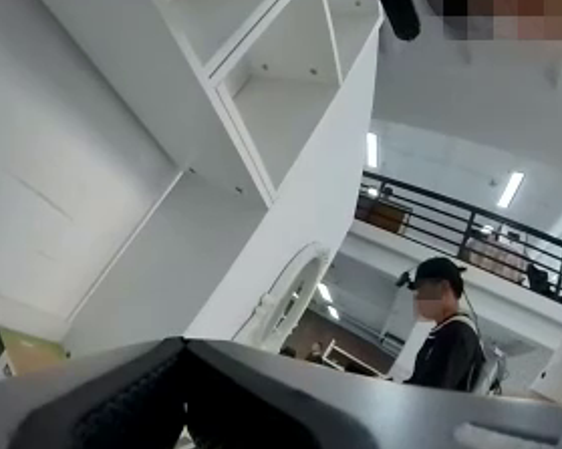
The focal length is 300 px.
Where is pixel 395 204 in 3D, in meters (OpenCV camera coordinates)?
(1.649, -0.267, 4.455)

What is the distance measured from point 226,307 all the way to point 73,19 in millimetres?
1033

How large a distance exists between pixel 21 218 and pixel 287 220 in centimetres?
99.2

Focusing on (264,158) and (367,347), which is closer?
(264,158)

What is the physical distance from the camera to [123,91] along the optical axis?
1.388 feet

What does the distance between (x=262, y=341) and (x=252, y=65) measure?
131.8cm

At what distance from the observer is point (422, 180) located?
5.167 meters

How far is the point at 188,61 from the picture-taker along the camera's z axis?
278mm

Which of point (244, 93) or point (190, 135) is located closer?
point (190, 135)

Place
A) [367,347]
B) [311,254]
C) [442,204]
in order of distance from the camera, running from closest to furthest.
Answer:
[311,254] → [442,204] → [367,347]

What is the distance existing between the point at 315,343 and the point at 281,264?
5630 mm

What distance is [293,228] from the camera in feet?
4.450

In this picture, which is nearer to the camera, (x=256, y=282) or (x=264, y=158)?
(x=264, y=158)

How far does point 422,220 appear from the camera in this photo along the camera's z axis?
4.334 meters

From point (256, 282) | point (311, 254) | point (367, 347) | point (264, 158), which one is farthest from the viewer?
point (367, 347)

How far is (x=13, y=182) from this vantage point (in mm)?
344

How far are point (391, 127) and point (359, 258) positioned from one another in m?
2.355

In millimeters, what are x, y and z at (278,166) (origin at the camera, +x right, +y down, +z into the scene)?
(-2, -109, 568)

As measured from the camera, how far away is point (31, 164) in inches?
14.20

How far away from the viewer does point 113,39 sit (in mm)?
296

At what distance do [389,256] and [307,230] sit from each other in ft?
9.264

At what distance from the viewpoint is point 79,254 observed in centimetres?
50.6

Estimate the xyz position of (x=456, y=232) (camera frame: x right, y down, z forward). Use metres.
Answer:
(2.375, 0.140, 4.113)
